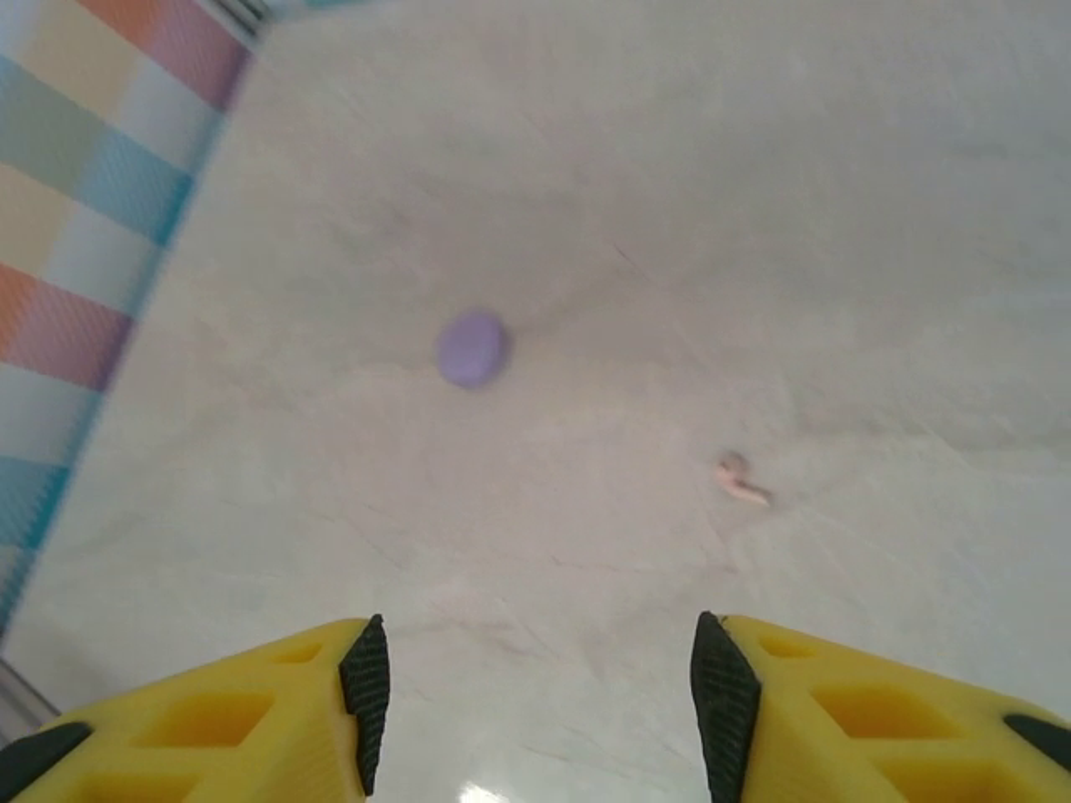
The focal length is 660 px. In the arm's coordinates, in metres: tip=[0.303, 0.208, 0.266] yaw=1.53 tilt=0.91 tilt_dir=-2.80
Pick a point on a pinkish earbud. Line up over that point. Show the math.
Pinkish earbud: pixel (737, 482)
Going straight down, the gripper lands at: (775, 651)
Offset right in the picture: about -0.008 m
Offset up in the picture: about 0.083 m
Picture right, in the arm's axes = (cos(yaw), sin(yaw)) = (cos(1.53), sin(1.53)) = (0.041, 0.999)
Picture up, in the arm's axes = (-sin(yaw), cos(yaw)) = (-0.999, 0.041)
Move = offset right * picture right + offset up * picture up = -0.008 * (0.041, 0.999) + 0.083 * (-0.999, 0.041) = (-0.083, -0.005) m
New position = tip + move = (0.303, 0.208) + (-0.083, -0.005) = (0.220, 0.203) m
Length of the move = sqrt((-0.083)^2 + (-0.005)^2) = 0.083 m
Lined up already (within 0.02 m)? 0.083 >= 0.02, so no
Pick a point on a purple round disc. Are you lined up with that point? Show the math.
Purple round disc: pixel (472, 350)
Going straight down, the gripper lands at: (775, 651)
Offset right in the picture: about -0.158 m
Offset up in the picture: about 0.184 m
Picture right, in the arm's axes = (cos(yaw), sin(yaw)) = (cos(1.53), sin(1.53)) = (0.041, 0.999)
Picture up, in the arm's axes = (-sin(yaw), cos(yaw)) = (-0.999, 0.041)
Move = offset right * picture right + offset up * picture up = -0.158 * (0.041, 0.999) + 0.184 * (-0.999, 0.041) = (-0.190, -0.150) m
New position = tip + move = (0.303, 0.208) + (-0.190, -0.150) = (0.113, 0.058) m
Length of the move = sqrt((-0.190)^2 + (-0.150)^2) = 0.242 m
Lined up (within 0.02 m)? 0.242 >= 0.02, so no
